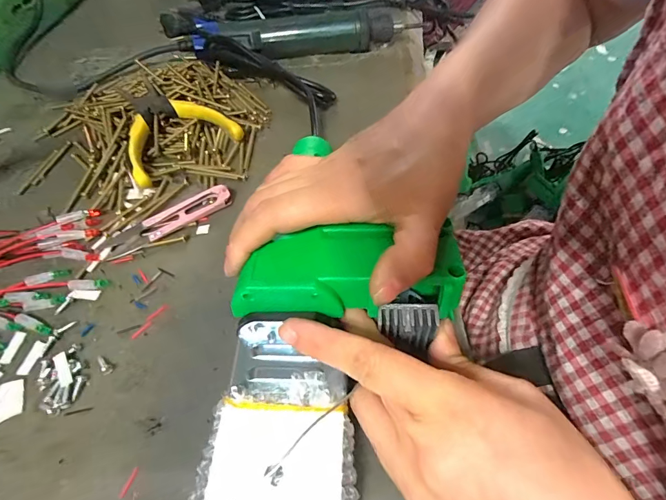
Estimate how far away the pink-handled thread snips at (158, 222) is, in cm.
28.3
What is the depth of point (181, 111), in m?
0.326
